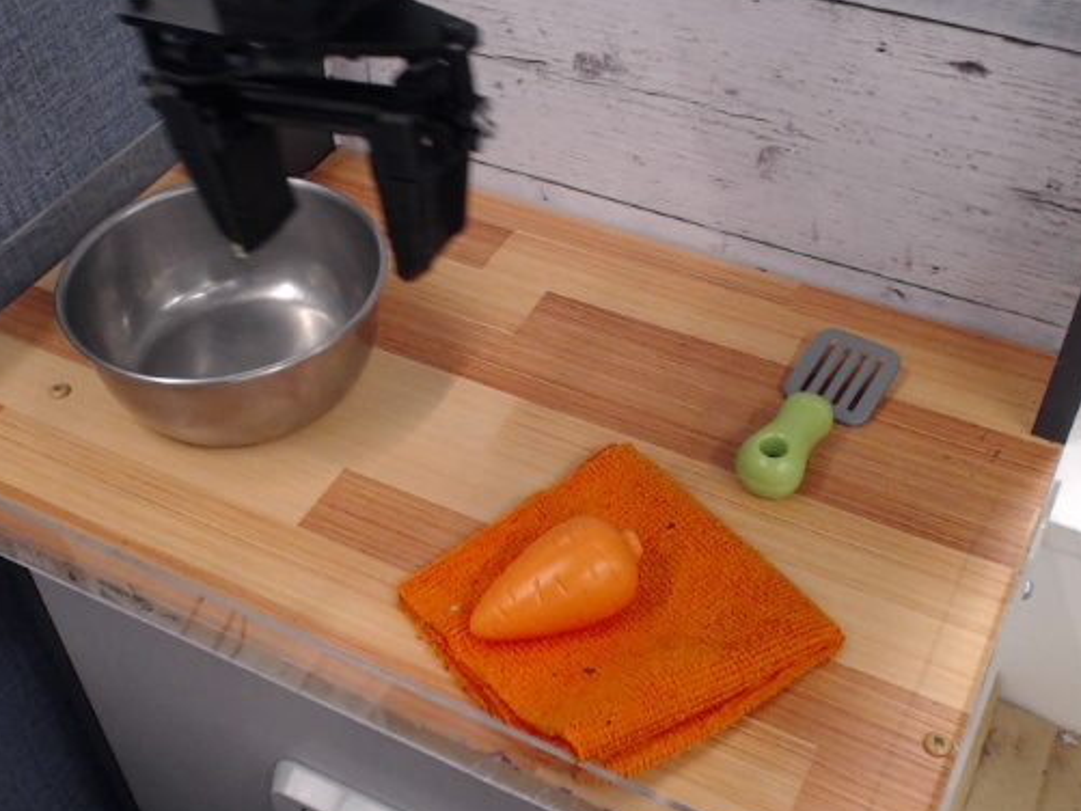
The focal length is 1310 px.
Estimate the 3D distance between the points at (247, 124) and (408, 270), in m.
0.063
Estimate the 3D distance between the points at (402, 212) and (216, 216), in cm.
6.4
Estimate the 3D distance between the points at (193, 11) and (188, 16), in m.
0.002
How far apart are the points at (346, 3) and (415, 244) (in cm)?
6.1
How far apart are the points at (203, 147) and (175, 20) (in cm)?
3.3
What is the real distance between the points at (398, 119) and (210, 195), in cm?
7.3
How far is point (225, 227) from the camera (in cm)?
36.7
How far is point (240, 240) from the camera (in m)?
0.369
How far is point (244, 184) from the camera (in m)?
0.364
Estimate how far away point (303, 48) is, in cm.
31.4
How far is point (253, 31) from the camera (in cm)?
31.7
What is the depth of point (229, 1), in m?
0.314
